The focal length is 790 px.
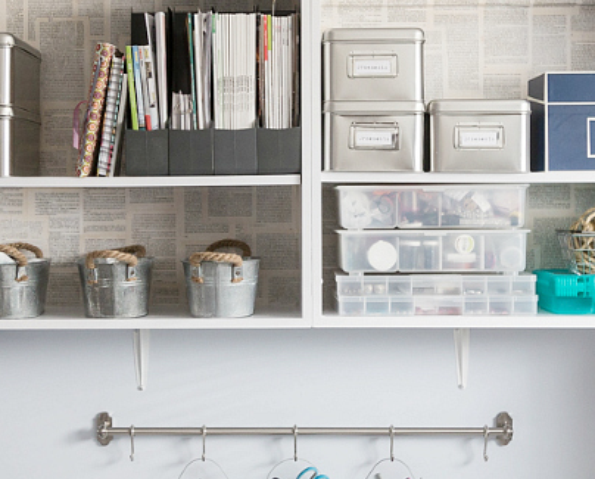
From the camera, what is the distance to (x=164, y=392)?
5.40 ft

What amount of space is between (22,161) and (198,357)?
52 cm

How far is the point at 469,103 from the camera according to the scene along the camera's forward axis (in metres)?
1.40

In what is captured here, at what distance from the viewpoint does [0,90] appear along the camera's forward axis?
144 centimetres

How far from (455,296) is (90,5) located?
951 millimetres

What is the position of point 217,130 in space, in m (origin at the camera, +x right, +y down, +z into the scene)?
(-0.14, -0.19, 1.41)

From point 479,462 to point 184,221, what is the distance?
799 mm

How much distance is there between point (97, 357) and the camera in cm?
165

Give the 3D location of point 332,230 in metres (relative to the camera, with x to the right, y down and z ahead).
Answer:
(0.07, -0.02, 1.60)

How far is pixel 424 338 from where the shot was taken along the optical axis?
1635 mm

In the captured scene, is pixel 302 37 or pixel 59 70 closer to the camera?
pixel 302 37

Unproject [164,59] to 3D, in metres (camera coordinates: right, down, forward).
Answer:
(-0.24, -0.32, 1.44)

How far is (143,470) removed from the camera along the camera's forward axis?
165 centimetres

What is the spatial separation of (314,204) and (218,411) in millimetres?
531

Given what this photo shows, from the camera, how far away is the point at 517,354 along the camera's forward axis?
163 centimetres

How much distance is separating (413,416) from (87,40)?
103cm

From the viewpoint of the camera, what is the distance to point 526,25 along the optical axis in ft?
5.40

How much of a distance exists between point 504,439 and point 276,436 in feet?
1.57

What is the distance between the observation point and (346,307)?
1.41 m
